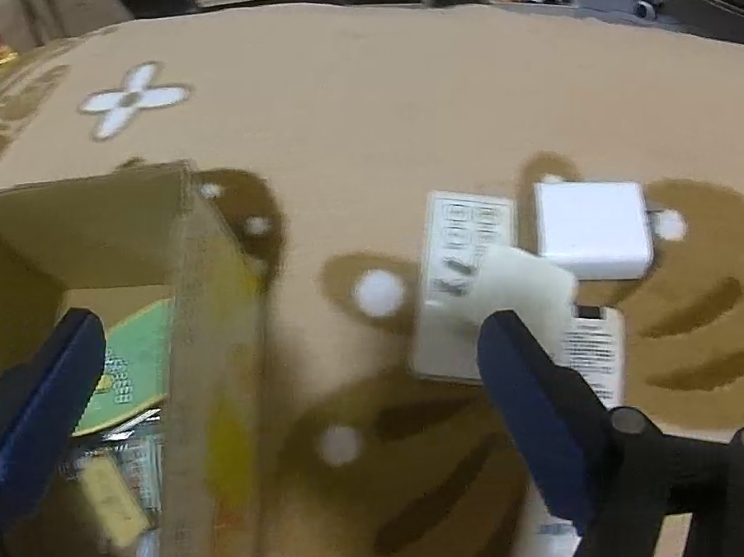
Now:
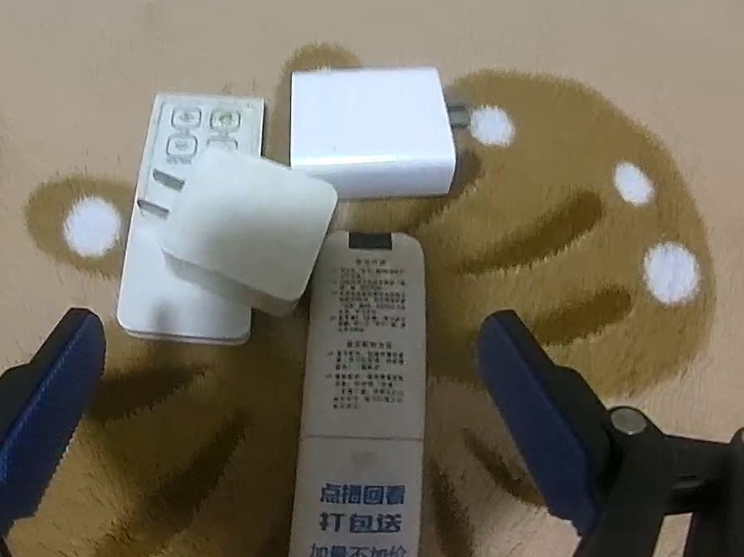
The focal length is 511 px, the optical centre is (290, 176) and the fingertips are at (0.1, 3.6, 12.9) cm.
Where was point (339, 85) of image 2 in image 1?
[573, 194]
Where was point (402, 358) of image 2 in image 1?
[610, 395]
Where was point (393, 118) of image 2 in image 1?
[609, 220]
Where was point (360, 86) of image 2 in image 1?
[586, 195]
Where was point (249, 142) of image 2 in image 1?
[507, 235]
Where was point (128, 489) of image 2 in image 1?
[399, 492]
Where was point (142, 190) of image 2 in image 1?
[432, 271]
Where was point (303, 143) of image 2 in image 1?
[553, 241]
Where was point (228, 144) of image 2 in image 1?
[492, 236]
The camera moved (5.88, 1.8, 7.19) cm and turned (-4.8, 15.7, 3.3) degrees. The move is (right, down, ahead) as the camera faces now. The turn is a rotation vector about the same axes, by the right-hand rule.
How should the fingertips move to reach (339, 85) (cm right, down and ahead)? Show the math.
Match in image 1: (573, 194)
Lens distortion: too large to triangulate
Depth ≈ 20.2 cm
Right of the camera = (x − centre x) × depth ÷ focal length = (339 − 290) × 20.2 ÷ 511 = 1.9 cm
Down from the camera = (y − centre y) × depth ÷ focal length = (85 − 176) × 20.2 ÷ 511 = -3.6 cm
From the fingertips = (right, down, depth) − fingertips = (1.9, -3.6, 20.2) − (0.1, 3.6, 12.9) = (1.8, -7.2, 7.3) cm
Between the fingers? no
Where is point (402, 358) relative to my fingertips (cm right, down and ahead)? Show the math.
Match in image 1: (610, 395)
Lens distortion: too large to triangulate
Depth ≈ 15.5 cm
Right of the camera ≈ 3.6 cm
Down from the camera ≈ 5.9 cm
From the fingertips = (right, down, depth) − fingertips = (3.6, 5.9, 15.5) − (0.1, 3.6, 12.9) = (3.5, 2.3, 2.6) cm
Between the fingers? no
